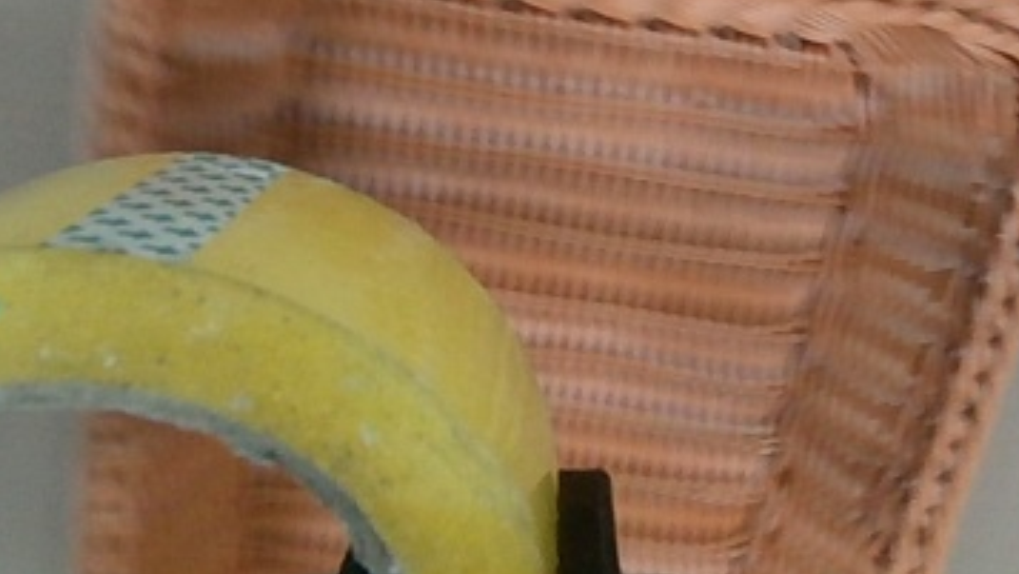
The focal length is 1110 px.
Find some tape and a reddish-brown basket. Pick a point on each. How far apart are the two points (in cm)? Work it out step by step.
Tape: at (232, 295), depth ~ 11.1 cm
Reddish-brown basket: at (752, 181), depth ~ 33.3 cm
Difference in the image plane ~ 8.9 cm
Depth difference = 33.3 - 11.1 = 22.2 cm
Distance = sqrt(difference in the image plane**2 + depth difference**2) = sqrt(8.9**2 + 22.2**2) = 23.9 cm
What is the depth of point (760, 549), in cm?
36.9
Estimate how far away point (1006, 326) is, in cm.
28.6
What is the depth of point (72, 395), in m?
0.11
